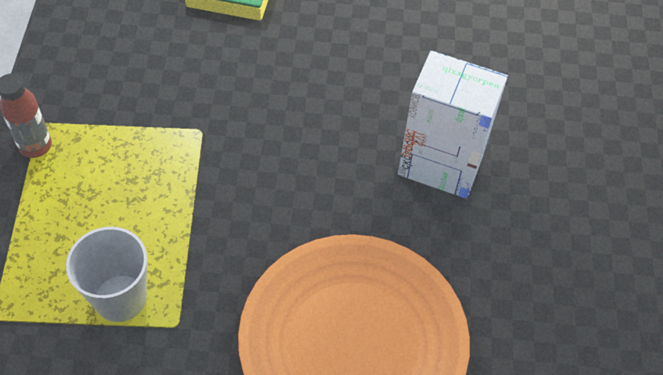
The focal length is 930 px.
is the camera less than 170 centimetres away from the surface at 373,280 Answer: Yes.
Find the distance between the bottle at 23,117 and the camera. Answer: Roughly 111.0 centimetres.
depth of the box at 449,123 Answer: Roughly 106.1 centimetres.
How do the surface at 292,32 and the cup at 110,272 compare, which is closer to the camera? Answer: The cup at 110,272.
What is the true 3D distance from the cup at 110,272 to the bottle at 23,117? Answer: Roughly 21.5 centimetres.
